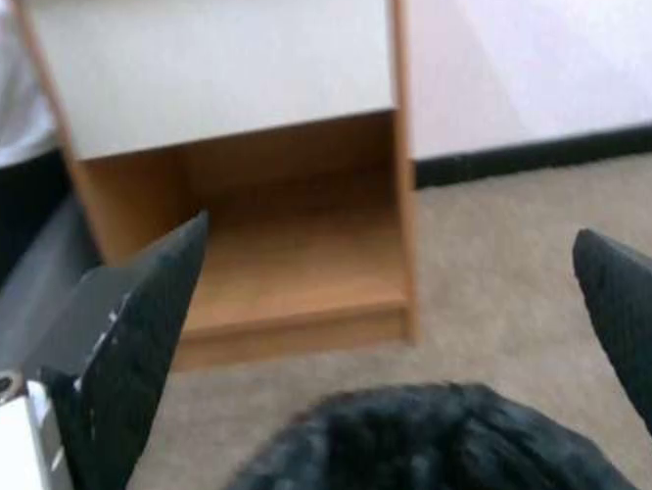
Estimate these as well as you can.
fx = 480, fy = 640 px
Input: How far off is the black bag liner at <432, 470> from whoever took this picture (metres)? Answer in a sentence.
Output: I'd say 0.281 meters.
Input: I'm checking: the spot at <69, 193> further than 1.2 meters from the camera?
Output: no
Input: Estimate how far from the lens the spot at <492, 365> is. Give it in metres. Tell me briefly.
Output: 0.643 meters from the camera.
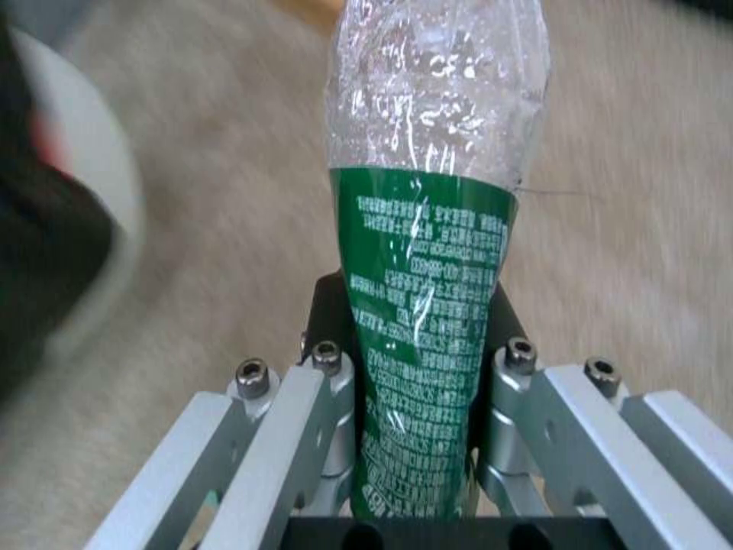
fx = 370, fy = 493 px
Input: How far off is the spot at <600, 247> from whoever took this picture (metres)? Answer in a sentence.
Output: I'd say 0.493 meters.
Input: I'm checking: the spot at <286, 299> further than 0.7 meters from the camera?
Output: no
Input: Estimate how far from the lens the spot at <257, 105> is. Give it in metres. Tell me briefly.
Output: 0.567 meters from the camera.
